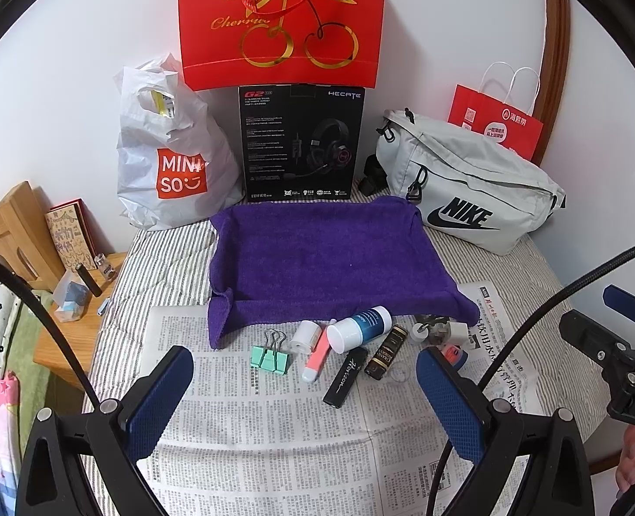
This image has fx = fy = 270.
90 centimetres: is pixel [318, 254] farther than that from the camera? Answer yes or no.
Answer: No.
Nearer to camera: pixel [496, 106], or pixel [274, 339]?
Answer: Pixel [274, 339].
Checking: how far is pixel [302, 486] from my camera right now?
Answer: Around 19.3 centimetres.
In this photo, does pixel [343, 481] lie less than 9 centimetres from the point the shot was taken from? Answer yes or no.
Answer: No.
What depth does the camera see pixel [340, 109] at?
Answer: Around 40.4 centimetres.
